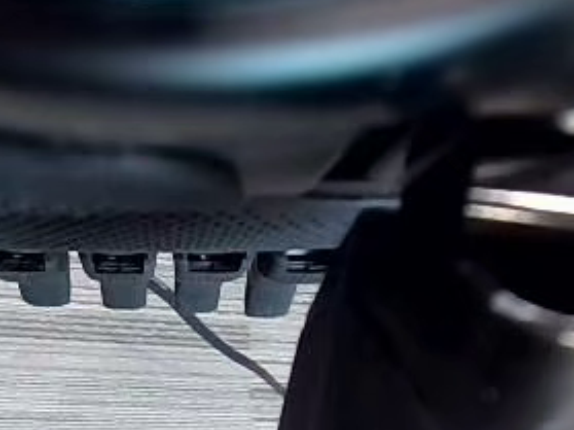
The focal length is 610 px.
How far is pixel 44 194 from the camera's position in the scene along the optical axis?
0.066m

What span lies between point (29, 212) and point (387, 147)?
0.040 m

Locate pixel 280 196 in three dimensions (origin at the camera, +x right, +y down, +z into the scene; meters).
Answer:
(-0.001, -0.002, 0.070)

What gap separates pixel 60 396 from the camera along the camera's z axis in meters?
0.529

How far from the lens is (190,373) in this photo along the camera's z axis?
0.600 metres

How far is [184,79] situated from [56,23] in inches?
0.42

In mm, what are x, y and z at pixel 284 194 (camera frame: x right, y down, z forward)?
(0, -2, 69)

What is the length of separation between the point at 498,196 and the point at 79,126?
0.119 feet

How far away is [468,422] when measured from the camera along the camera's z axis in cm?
4.5

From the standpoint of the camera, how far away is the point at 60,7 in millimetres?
49

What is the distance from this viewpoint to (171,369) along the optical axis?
0.591 m

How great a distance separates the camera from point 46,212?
7.0 centimetres

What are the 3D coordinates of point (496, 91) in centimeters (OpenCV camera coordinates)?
(1.6, -0.9, 5.7)

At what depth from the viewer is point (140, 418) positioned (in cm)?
56.5

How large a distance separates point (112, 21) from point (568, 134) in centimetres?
3.8

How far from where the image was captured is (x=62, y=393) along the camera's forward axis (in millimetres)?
529

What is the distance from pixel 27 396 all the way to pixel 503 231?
55.0 centimetres
